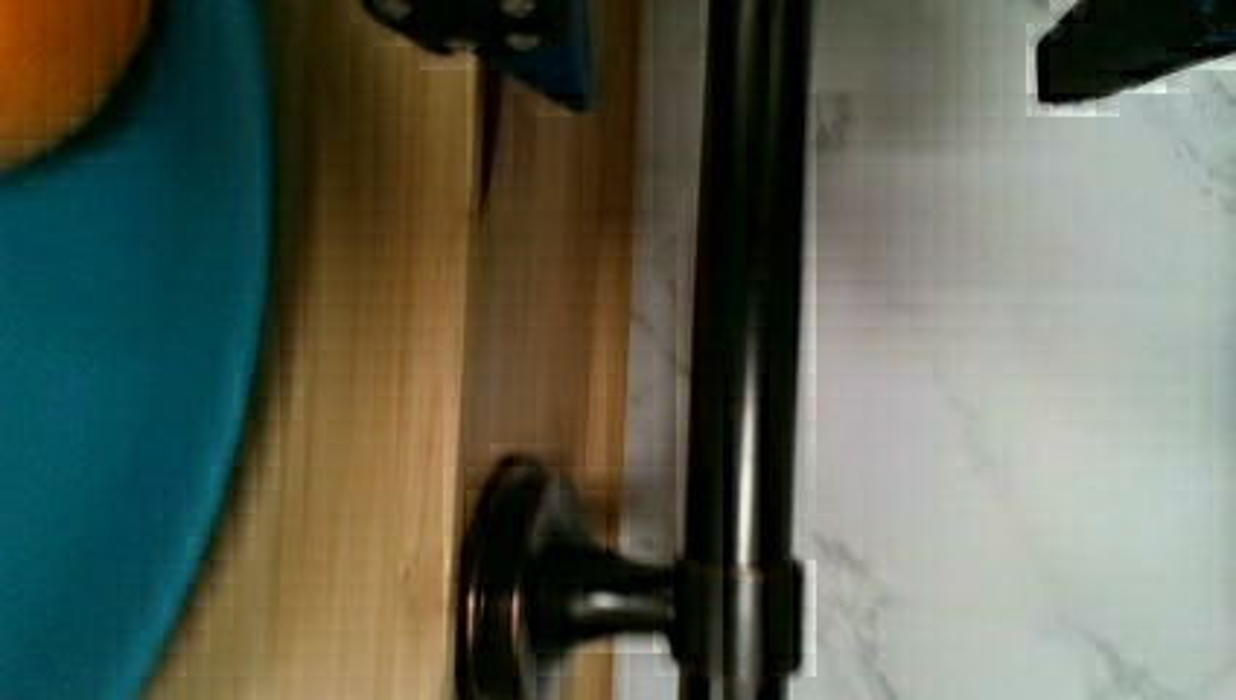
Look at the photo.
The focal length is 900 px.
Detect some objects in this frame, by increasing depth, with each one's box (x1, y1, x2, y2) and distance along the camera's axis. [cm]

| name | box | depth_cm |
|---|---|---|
| orange fruit | [0, 0, 149, 172] | 12.6 |
| blue plate | [0, 0, 271, 700] | 14.5 |
| black metal handle | [458, 0, 810, 700] | 16.9 |

